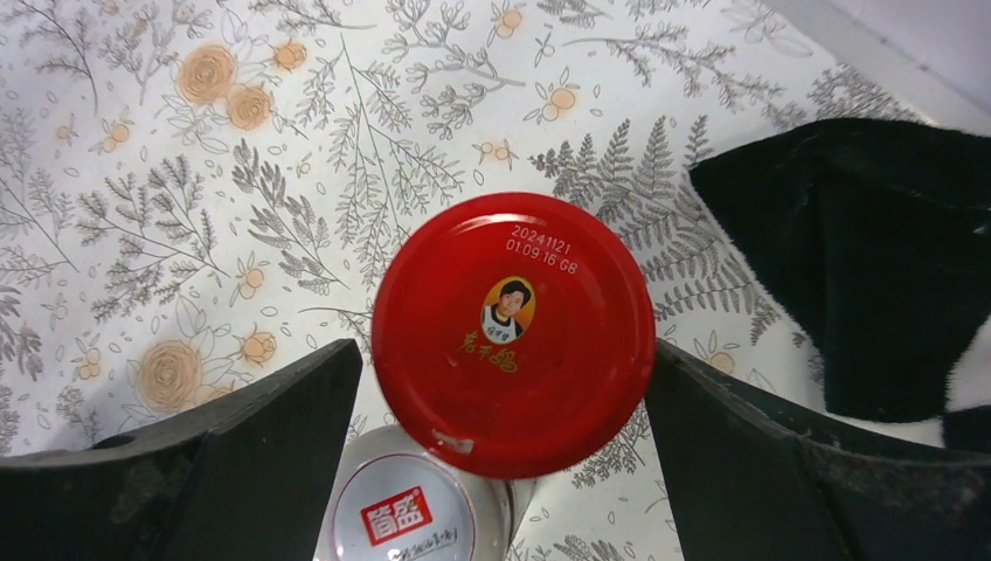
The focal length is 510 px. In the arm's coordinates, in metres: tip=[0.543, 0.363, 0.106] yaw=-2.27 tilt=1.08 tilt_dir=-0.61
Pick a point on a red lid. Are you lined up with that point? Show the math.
Red lid: pixel (514, 318)
Where the gripper would land if it went straight down: (497, 348)
Error right in the picture ≈ 0.010 m
Error up in the picture ≈ 0.003 m
Picture right, in the arm's axes = (cos(yaw), sin(yaw)) = (cos(-2.27), sin(-2.27)) = (-0.644, -0.765)
Picture up, in the arm's axes = (-sin(yaw), cos(yaw)) = (0.765, -0.644)
Move = error right * picture right + error up * picture up = 0.010 * (-0.644, -0.765) + 0.003 * (0.765, -0.644) = (-0.004, -0.010) m
Target = tip + move = (0.543, 0.363) + (-0.004, -0.010) = (0.539, 0.353) m
Length of the move = sqrt((-0.004)^2 + (-0.010)^2) = 0.011 m
Lined up (within 0.02 m)? 0.011 < 0.02, so yes
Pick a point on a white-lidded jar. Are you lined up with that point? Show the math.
White-lidded jar: pixel (417, 511)
Where the gripper would land if it went straight down: (497, 348)
Error right in the picture ≈ -0.024 m
Error up in the picture ≈ -0.048 m
Picture right, in the arm's axes = (cos(yaw), sin(yaw)) = (cos(-2.27), sin(-2.27)) = (-0.644, -0.765)
Picture up, in the arm's axes = (-sin(yaw), cos(yaw)) = (0.765, -0.644)
Move = error right * picture right + error up * picture up = -0.024 * (-0.644, -0.765) + (-0.048) * (0.765, -0.644) = (-0.021, 0.049) m
Target = tip + move = (0.543, 0.363) + (-0.021, 0.049) = (0.522, 0.412) m
Length of the move = sqrt((-0.021)^2 + 0.049^2) = 0.053 m
Lined up (within 0.02 m)? 0.053 >= 0.02, so no
